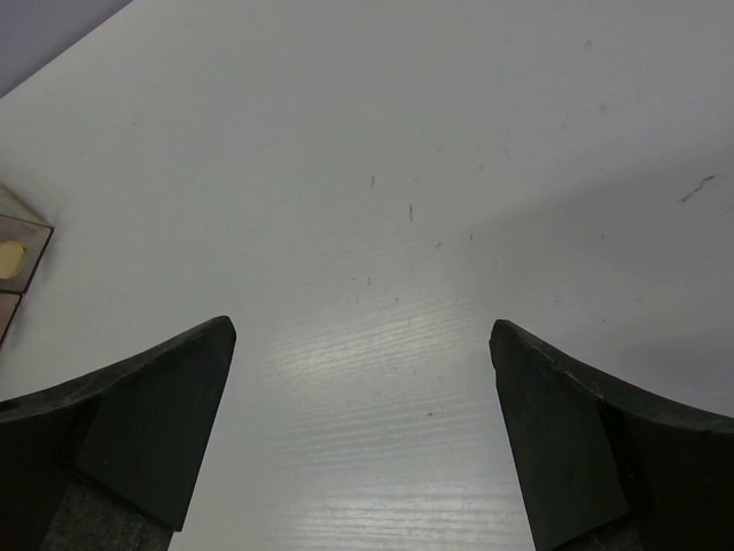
closest to cam between the point at column 271, row 356 and the point at column 428, row 426?
Answer: the point at column 428, row 426
What is the distance between the camera and the point at column 682, row 396 in cm?
Answer: approximately 20.9 cm
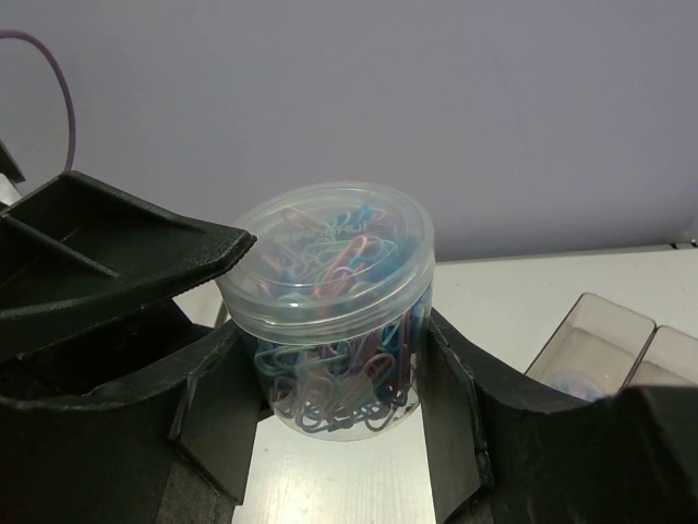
closest to cam between the point at column 383, row 47 and the point at column 471, row 484?
Answer: the point at column 471, row 484
What is the distance between the camera and the point at column 38, row 137 in cm?
Answer: approximately 54.8 cm
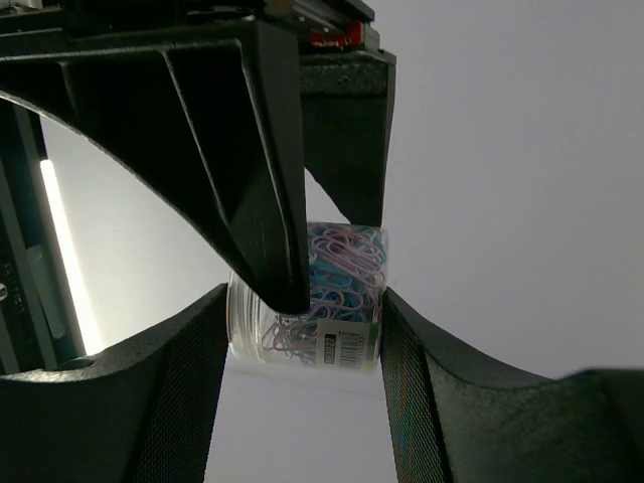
closest to cam between the point at column 410, row 59 and the point at column 335, row 340?
Answer: the point at column 335, row 340
What is the distance between the camera and the point at column 215, row 294 in cm?
Answer: approximately 13.0 cm
